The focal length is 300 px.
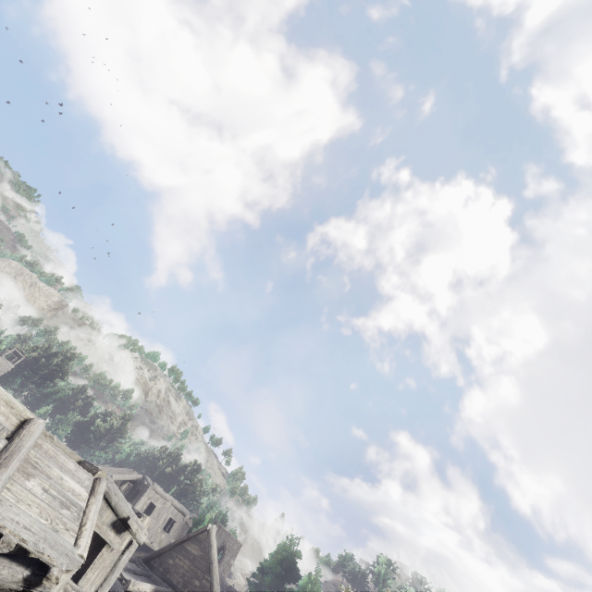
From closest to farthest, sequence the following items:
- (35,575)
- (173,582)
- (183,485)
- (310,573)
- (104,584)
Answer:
(35,575) → (104,584) → (173,582) → (310,573) → (183,485)

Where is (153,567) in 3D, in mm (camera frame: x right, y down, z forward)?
(-8306, 15778, 17203)

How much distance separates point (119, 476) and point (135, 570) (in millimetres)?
11266

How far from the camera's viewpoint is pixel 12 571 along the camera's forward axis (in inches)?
223

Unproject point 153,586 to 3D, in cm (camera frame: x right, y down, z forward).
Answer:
(-694, 1412, 1437)

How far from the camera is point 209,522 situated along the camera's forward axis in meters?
30.2

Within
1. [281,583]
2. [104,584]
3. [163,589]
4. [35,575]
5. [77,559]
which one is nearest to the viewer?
[35,575]

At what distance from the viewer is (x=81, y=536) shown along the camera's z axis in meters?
6.86

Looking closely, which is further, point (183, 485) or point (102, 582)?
point (183, 485)

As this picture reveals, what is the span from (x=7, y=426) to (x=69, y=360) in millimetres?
77341

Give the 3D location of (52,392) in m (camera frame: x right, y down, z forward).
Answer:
(-57.59, 22.84, 69.94)

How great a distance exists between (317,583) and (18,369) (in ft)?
260

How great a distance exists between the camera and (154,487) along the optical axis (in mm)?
24891

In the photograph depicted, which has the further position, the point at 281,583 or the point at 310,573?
the point at 281,583

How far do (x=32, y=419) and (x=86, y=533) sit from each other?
3.22 m

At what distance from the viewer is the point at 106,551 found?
855 cm

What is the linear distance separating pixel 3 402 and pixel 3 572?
382cm

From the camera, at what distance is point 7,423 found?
741 cm

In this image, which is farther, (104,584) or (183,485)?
(183,485)

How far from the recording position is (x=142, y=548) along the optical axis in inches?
983

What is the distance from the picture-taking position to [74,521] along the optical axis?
7.02 meters

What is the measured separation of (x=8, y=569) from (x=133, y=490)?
24.6 metres

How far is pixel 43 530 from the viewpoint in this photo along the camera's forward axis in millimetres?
6172
